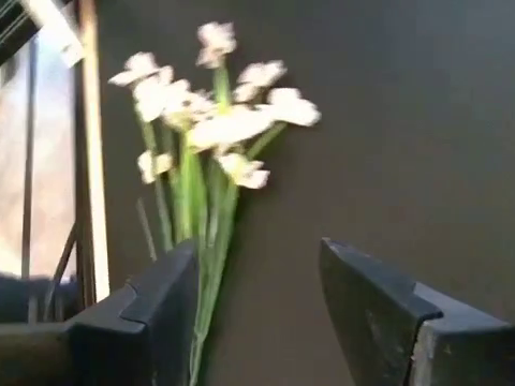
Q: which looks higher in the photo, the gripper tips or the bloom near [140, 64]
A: The bloom near [140, 64].
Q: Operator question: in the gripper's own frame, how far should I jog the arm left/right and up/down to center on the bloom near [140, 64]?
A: Left 3.1 inches, up 2.2 inches.
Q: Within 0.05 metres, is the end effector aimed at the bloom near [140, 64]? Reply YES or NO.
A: NO.
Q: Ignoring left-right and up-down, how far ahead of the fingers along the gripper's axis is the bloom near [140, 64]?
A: 6.6 inches.
